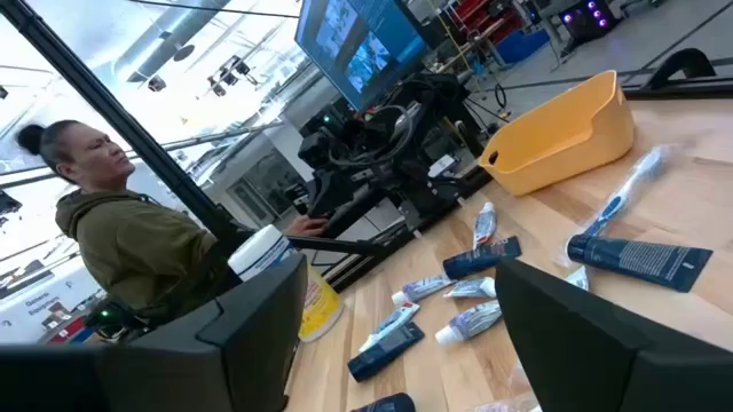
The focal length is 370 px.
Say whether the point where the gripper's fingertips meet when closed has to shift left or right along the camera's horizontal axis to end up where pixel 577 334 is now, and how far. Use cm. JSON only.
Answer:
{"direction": "right", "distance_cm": 3.0}

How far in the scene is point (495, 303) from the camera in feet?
1.31

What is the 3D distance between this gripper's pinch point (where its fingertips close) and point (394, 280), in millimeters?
560

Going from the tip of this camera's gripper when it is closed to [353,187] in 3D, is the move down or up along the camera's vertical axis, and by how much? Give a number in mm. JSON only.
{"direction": "up", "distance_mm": 54}

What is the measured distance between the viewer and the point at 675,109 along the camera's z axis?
0.49 metres

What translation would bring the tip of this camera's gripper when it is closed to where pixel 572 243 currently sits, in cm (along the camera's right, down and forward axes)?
(20.5, 1.8, 27.6)

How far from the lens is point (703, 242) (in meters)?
0.31

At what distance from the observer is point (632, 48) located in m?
3.34

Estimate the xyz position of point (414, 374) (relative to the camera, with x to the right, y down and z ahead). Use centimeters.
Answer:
(5.4, 18.9, 42.0)

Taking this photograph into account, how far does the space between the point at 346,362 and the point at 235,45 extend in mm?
4465

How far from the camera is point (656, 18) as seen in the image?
3.57 metres

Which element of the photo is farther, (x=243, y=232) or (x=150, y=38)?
(x=150, y=38)

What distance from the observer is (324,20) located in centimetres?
130.0

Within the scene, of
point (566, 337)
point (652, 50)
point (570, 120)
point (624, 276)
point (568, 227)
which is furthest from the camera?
point (652, 50)

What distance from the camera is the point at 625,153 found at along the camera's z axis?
0.48 m

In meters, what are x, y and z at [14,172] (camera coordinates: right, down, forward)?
(-2.978, -0.307, 3.104)

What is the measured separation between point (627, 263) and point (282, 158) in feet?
15.50

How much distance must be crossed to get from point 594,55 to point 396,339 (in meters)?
4.55

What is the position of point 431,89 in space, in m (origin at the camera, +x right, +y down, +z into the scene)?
(0.140, -0.256, 0.797)

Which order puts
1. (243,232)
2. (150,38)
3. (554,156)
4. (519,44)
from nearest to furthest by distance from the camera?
(554,156)
(243,232)
(150,38)
(519,44)

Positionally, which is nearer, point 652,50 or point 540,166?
point 540,166

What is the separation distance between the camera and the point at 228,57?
4.20m

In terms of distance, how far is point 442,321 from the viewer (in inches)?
18.39

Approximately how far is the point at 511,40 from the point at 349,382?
5871 mm

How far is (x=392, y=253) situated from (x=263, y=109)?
4171 millimetres

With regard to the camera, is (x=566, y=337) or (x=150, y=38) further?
(x=150, y=38)

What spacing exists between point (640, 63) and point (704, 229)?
11.460 feet
